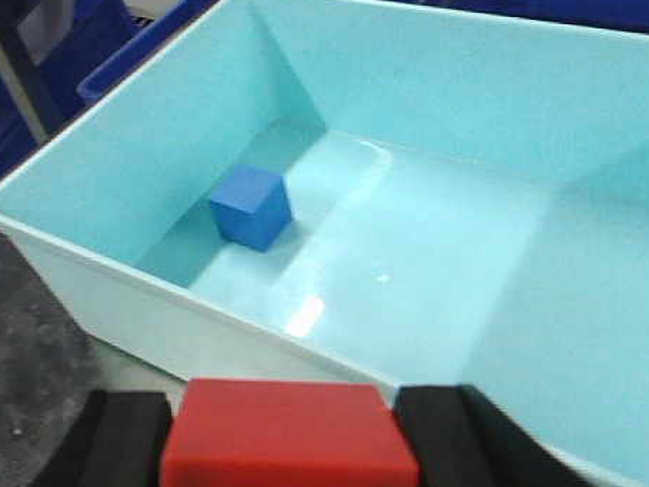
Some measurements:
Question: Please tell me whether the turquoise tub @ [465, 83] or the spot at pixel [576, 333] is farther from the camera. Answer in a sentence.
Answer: Of the turquoise tub @ [465, 83] and the spot at pixel [576, 333], the more distant from the viewpoint is the turquoise tub @ [465, 83].

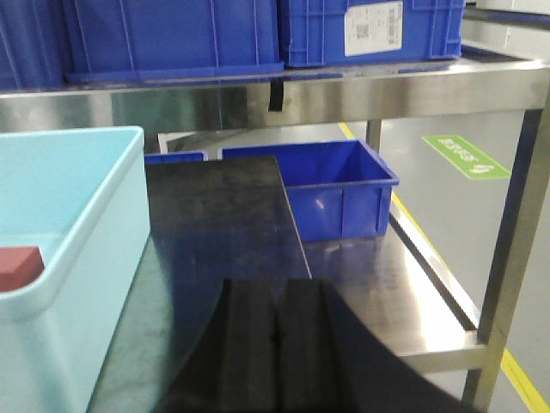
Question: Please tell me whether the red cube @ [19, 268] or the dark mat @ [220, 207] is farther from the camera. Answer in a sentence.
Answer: Of the red cube @ [19, 268] and the dark mat @ [220, 207], the more distant from the viewpoint is the dark mat.

